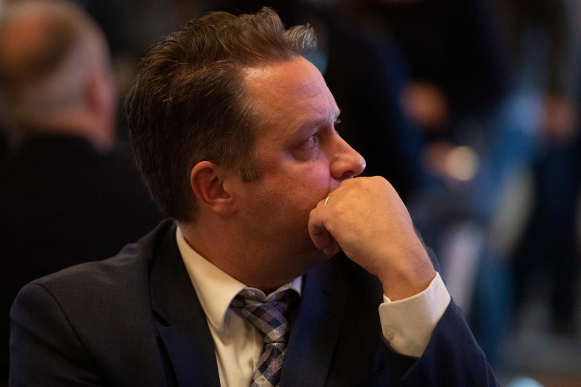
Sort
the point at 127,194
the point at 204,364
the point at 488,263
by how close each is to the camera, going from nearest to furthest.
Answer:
the point at 204,364
the point at 127,194
the point at 488,263

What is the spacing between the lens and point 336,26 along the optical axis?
6.50 m

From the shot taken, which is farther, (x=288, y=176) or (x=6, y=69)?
(x=6, y=69)

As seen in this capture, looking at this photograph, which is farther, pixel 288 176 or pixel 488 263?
pixel 488 263

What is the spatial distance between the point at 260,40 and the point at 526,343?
572cm

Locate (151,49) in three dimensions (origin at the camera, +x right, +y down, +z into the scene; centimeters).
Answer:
(-29, -30, 359)

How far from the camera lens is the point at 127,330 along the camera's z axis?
330 centimetres

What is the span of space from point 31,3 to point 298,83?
2.34 meters

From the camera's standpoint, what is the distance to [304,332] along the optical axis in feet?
11.3

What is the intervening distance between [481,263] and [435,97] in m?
0.83

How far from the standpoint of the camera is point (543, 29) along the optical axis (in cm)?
866

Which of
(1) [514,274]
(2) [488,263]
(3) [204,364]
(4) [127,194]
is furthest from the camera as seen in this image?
(1) [514,274]

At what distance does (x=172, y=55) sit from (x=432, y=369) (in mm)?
877

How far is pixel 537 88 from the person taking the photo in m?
9.23

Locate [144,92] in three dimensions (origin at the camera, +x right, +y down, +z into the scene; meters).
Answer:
(-0.30, -0.21, 3.54)

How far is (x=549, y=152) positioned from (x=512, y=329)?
1015 mm

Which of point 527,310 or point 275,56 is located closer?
point 275,56

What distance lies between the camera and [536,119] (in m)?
9.09

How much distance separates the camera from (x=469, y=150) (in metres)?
8.10

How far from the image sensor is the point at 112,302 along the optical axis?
3.36 metres

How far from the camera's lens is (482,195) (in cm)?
797

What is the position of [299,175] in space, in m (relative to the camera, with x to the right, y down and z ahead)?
(0.02, -0.04, 3.48)

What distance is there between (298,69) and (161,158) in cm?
36
